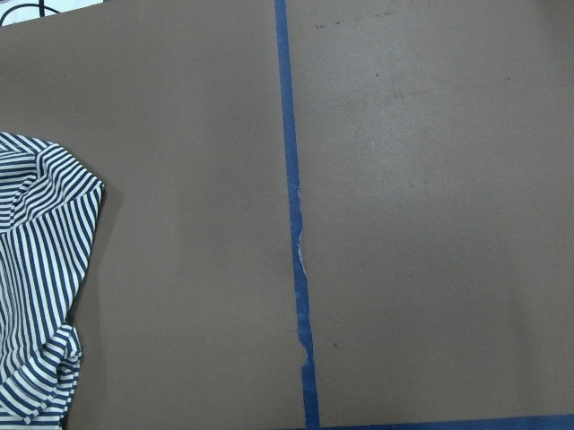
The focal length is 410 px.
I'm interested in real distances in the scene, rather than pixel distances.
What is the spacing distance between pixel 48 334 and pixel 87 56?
10.30 inches

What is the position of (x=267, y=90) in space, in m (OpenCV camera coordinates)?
(-0.018, -0.106, 0.357)

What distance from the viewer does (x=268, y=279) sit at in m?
0.315

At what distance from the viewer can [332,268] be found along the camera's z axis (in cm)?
30.8

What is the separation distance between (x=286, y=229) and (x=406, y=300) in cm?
10.2

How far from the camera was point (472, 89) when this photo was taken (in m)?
0.323

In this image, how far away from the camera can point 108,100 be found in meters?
0.387

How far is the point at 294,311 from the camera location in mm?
306

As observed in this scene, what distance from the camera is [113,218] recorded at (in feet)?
1.168

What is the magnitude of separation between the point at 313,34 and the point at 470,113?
5.87 inches

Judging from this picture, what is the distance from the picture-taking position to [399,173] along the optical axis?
317 millimetres

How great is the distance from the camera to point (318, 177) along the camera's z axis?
32.8 cm

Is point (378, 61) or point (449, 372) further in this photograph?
point (378, 61)

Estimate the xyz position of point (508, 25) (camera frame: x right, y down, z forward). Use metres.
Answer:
(0.177, -0.151, 0.331)

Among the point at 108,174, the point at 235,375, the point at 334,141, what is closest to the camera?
the point at 235,375

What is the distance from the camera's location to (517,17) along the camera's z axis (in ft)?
1.087

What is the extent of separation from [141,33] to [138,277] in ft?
0.770

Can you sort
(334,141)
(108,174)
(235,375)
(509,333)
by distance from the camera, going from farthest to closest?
(108,174) → (334,141) → (235,375) → (509,333)

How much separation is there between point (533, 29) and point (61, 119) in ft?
1.371

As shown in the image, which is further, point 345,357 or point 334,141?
point 334,141

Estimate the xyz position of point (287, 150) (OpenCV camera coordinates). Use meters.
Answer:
(-0.001, -0.052, 0.339)

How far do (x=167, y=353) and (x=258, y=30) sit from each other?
287 mm

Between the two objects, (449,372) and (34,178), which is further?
(34,178)
